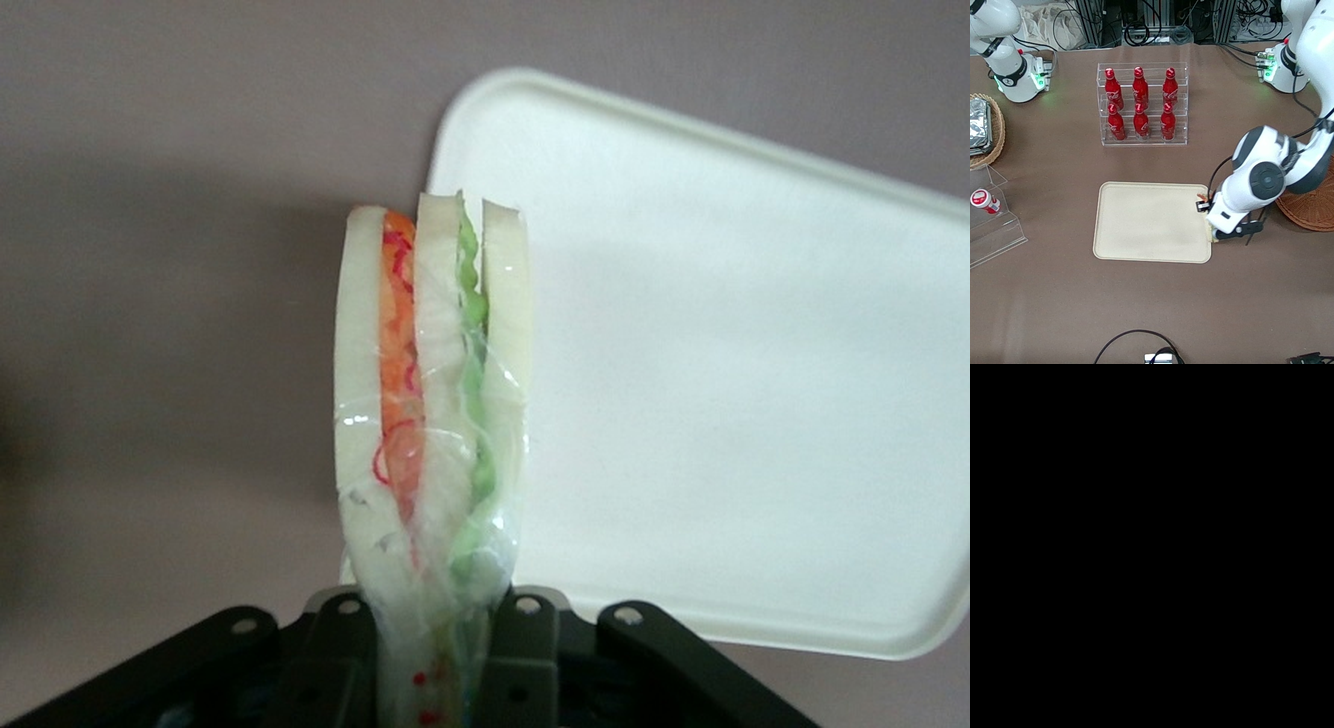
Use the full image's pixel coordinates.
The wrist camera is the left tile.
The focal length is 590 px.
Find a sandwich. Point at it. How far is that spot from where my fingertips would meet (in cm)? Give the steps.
Where the fingertips would meet: at (445, 560), depth ≈ 16.3 cm
Sandwich: at (433, 410), depth ≈ 12.9 cm
Ahead = object depth - fingertip depth = 12.9 - 16.3 = -3.4 cm
Right of the fingertips ≈ 0.0 cm
Down from the fingertips ≈ -4.4 cm
Distance = √(ahead² + right² + down²) = √((-3.4)² + 0.0² + (-4.4)²) = 5.6 cm
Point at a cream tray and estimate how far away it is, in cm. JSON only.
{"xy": [728, 379], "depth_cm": 31.0}
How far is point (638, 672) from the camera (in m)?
0.10
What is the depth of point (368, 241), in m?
0.16
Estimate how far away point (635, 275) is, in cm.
28.5
